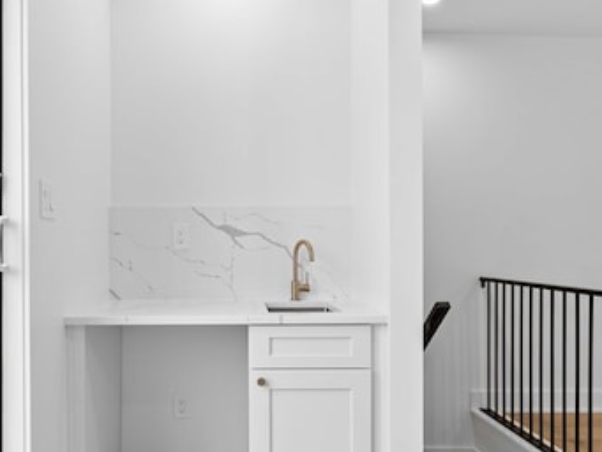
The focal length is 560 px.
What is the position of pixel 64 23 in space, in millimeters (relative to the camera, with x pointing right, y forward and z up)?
(-839, 1912, 714)

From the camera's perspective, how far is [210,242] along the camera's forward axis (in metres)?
2.67

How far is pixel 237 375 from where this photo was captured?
2.66m

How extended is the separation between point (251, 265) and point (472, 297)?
5.80 ft

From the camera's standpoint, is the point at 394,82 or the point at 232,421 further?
the point at 232,421

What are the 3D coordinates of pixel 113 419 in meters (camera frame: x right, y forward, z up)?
(-0.85, 2.44, -0.88)

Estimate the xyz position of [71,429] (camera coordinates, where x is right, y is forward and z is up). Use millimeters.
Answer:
(-820, 1897, -728)

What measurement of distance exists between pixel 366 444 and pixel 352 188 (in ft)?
3.87

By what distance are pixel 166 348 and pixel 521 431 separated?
79.7 inches

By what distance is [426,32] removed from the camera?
3.80 metres

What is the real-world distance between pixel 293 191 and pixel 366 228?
1.58 feet

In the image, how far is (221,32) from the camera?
2716 mm

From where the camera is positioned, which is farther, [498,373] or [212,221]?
[498,373]

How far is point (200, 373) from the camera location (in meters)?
2.64

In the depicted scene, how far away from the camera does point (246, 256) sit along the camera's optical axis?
269 cm

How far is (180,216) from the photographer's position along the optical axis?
2.66 m

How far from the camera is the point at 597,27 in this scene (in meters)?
3.85

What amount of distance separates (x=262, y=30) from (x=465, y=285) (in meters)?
2.11

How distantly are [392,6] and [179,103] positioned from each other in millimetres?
1121

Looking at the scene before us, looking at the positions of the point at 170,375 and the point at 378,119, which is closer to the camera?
the point at 378,119

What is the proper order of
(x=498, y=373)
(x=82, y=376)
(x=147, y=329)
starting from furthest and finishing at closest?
(x=498, y=373)
(x=147, y=329)
(x=82, y=376)

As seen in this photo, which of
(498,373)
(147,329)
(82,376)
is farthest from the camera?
(498,373)

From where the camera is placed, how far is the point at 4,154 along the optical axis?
5.12 ft
